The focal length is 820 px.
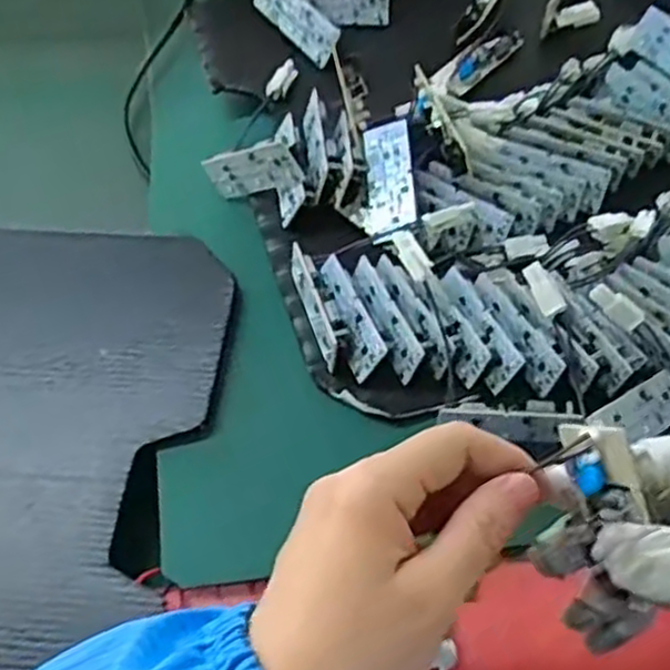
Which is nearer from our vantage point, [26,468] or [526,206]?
[26,468]

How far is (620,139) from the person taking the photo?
45.2 centimetres

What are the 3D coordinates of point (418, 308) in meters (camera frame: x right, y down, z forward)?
(0.040, -0.012, 0.396)

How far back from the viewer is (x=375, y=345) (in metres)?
0.388

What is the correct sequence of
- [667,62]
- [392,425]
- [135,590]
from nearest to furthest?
[135,590]
[392,425]
[667,62]

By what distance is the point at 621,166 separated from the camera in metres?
0.445

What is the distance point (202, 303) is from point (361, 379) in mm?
91

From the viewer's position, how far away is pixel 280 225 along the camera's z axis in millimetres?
456

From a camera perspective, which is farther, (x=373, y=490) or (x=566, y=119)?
(x=566, y=119)

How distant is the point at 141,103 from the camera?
54.3cm

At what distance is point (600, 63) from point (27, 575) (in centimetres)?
41.7

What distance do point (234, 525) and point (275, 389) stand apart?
0.234 ft

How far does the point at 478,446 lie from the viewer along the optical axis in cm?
26.0

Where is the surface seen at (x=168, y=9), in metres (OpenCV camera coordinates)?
(-0.114, -0.223, 0.600)

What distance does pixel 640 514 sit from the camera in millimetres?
257

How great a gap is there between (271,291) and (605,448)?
0.729 feet

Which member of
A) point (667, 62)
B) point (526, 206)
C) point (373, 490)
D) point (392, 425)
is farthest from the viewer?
point (667, 62)

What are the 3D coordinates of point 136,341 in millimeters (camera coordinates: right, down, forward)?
(-97, 4, 416)

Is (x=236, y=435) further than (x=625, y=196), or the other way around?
(x=625, y=196)

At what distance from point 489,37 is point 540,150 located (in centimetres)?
10.3

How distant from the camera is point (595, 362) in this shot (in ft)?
1.229

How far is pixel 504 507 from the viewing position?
253 millimetres

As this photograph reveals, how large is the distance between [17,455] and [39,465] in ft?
0.042
